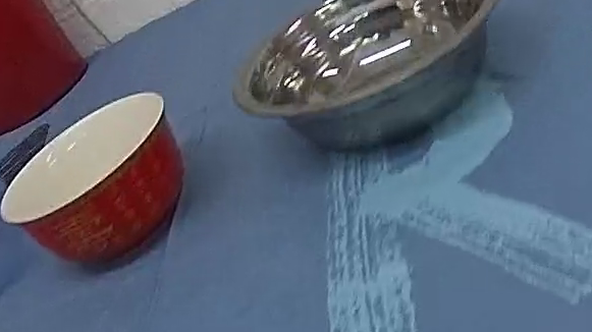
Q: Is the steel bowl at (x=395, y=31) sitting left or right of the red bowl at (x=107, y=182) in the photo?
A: right
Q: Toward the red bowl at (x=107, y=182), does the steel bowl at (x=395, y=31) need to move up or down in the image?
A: down
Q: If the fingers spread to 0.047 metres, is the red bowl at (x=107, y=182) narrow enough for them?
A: no
